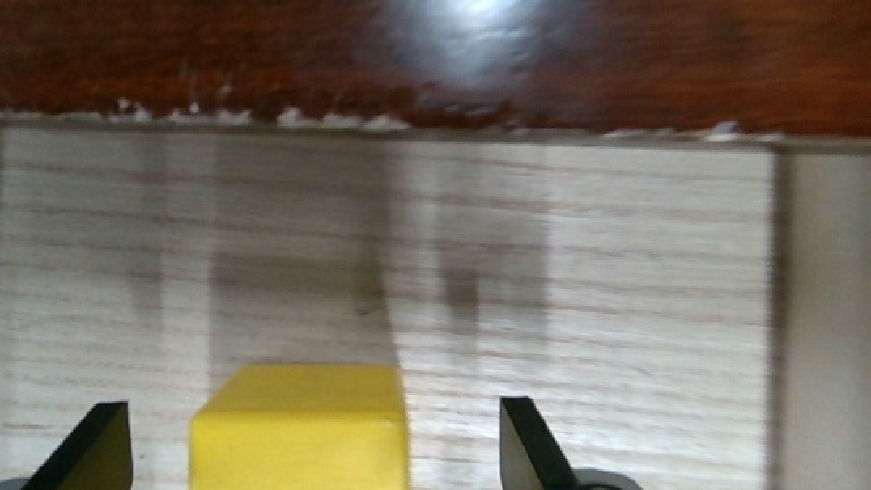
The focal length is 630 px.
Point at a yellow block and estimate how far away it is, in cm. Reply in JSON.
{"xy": [300, 463], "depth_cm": 13.6}
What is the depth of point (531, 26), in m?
0.103
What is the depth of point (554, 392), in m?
0.182
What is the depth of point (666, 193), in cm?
18.5
